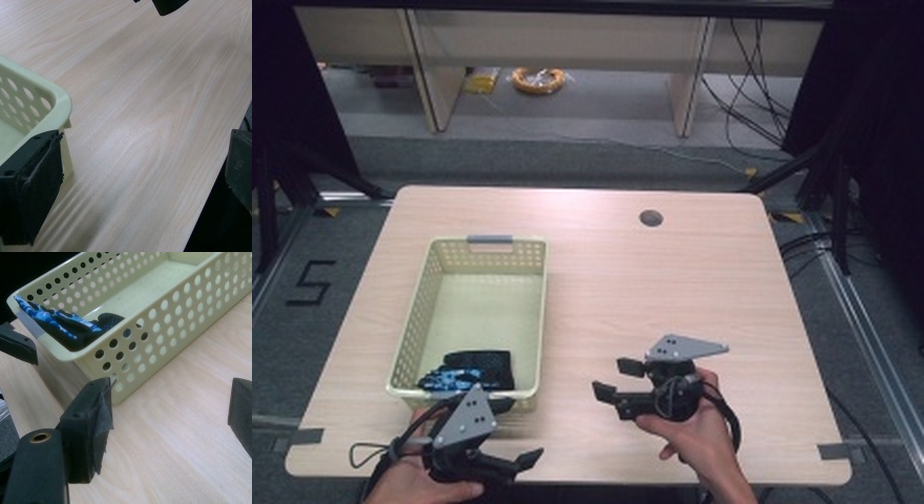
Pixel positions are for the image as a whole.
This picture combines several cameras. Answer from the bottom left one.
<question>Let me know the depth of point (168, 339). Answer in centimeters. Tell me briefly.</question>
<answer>23.1cm from the camera.</answer>
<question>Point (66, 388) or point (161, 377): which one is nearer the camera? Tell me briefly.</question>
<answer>That's point (161, 377).</answer>
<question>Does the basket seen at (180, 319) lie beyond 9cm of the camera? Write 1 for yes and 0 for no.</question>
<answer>1</answer>
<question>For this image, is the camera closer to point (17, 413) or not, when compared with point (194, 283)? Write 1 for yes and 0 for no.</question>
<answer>0</answer>
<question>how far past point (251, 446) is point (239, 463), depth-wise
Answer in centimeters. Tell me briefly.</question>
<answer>It's 8.2cm farther away.</answer>
